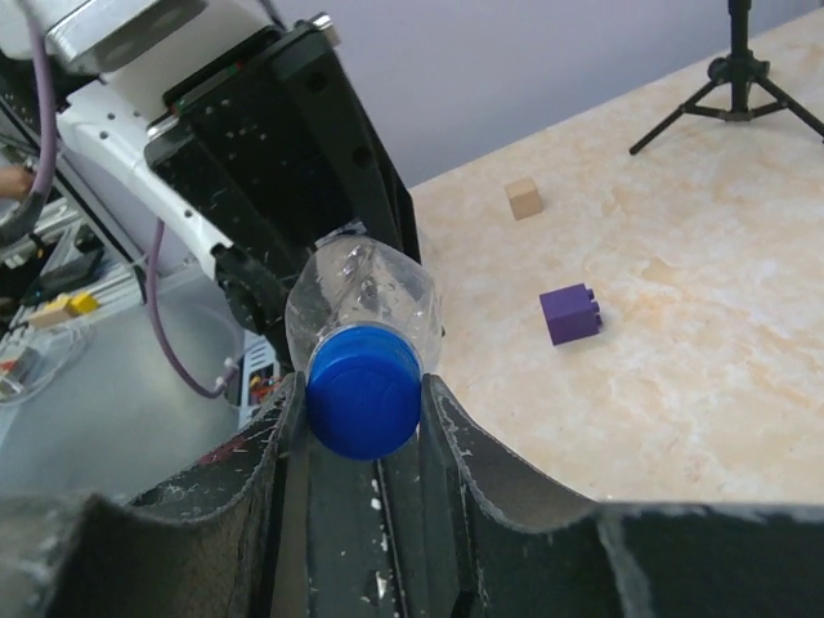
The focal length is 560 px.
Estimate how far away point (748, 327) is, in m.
0.41
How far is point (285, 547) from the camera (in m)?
0.08
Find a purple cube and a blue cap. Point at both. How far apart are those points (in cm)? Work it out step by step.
Purple cube: pixel (571, 308), depth: about 44.9 cm
Blue cap: pixel (366, 372), depth: about 13.1 cm
Gap across the image: about 15.6 cm
Depth gap = 44.9 - 13.1 = 31.8 cm
Total distance = sqrt(gap across the image^2 + depth gap^2) = sqrt(15.6^2 + 31.8^2) = 35.4 cm
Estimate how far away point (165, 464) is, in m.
0.54
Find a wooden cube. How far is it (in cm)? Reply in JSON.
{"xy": [522, 192], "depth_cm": 59.7}
